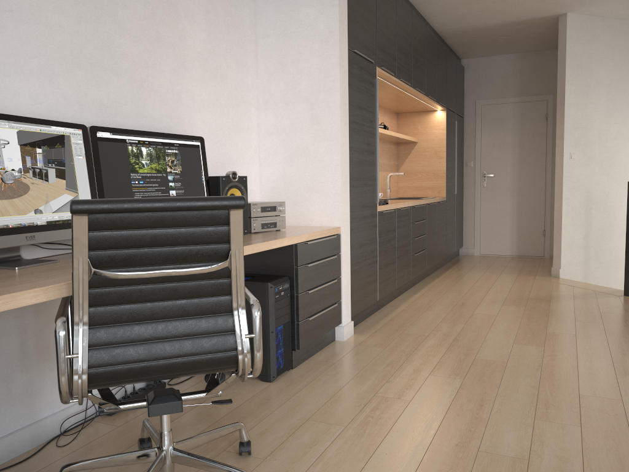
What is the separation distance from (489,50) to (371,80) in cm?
374

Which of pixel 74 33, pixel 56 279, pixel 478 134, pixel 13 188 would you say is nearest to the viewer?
pixel 56 279

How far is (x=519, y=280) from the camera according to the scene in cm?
563

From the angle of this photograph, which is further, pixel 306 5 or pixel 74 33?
pixel 306 5

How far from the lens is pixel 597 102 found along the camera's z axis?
572 centimetres

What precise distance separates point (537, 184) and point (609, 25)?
7.06 ft

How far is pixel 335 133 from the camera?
3.46 m

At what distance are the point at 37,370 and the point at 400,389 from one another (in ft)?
5.38

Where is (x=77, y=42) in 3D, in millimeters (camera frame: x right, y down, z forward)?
(-1013, -824, 2324)

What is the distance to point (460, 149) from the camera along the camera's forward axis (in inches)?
289

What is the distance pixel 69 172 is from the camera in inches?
84.5

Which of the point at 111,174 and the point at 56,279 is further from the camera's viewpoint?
the point at 111,174

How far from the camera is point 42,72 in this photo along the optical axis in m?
2.17

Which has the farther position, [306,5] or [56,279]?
[306,5]

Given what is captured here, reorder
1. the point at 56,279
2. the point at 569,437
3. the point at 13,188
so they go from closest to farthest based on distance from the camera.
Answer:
the point at 56,279 → the point at 13,188 → the point at 569,437

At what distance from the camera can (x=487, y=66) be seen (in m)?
7.34

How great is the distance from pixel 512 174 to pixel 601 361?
4644mm

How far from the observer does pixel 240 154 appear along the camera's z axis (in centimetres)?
350

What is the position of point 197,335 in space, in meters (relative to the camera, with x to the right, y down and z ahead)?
(-0.36, 0.30, 1.66)

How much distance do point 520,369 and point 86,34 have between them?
8.91 ft

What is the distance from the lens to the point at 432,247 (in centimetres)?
594

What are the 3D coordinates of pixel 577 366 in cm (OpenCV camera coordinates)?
(145, 72, 300)

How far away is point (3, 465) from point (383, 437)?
1446 millimetres
